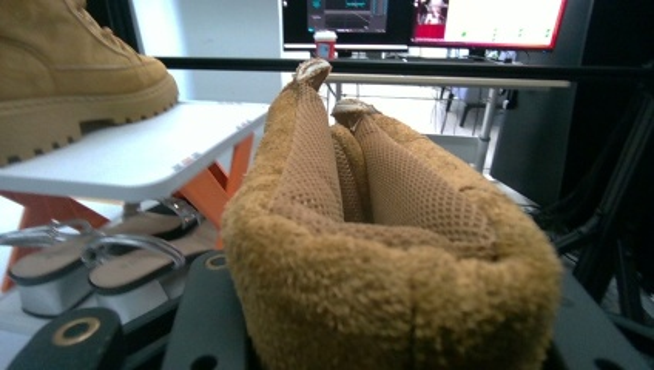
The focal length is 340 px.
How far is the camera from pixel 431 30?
1.527 m

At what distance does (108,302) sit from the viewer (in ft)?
0.974

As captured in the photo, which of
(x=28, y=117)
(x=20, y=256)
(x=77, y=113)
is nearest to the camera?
(x=28, y=117)

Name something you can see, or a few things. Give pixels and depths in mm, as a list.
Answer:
- shelf [156,147]: 287 mm
- padded collar [386,278]: 51 mm

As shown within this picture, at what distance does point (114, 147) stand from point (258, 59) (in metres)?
0.889

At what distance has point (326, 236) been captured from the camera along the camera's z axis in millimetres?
55

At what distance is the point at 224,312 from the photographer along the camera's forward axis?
0.223 ft

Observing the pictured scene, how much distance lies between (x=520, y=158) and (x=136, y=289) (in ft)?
5.756

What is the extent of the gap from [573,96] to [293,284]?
1.501m

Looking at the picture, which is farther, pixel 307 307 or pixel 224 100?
pixel 224 100

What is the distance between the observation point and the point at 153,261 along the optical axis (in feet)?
1.075

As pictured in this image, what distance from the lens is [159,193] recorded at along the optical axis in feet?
0.740

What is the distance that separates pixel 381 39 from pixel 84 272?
1.549 meters

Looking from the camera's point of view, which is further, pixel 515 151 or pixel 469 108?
pixel 469 108

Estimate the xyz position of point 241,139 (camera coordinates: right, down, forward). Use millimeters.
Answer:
(-86, -45, 339)

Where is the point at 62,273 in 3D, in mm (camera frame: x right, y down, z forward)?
(-254, 86, 320)

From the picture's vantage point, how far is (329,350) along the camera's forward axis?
0.052 m

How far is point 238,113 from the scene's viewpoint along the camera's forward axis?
1.287 ft
